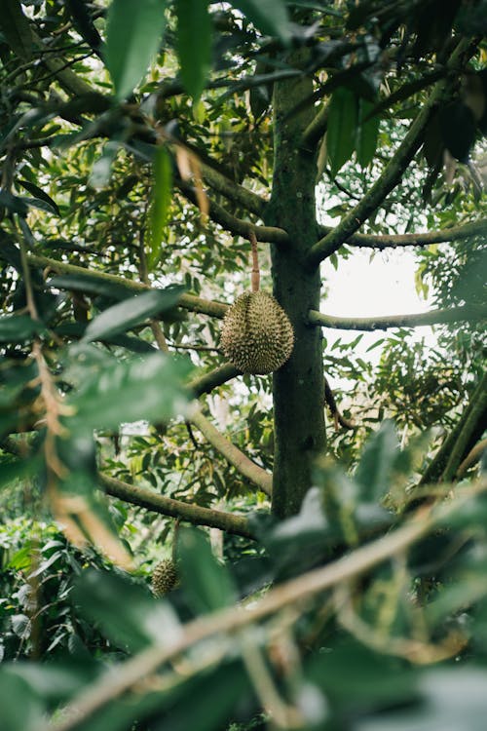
Before the grasp: does the durian fruit at (256, 333) fit within a 0.3 ft grip aperture? Return JSON.
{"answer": false}

Longest visible extent of the fruit stem at (254, 263)? [feet] Return JSON.
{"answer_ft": 0.5}

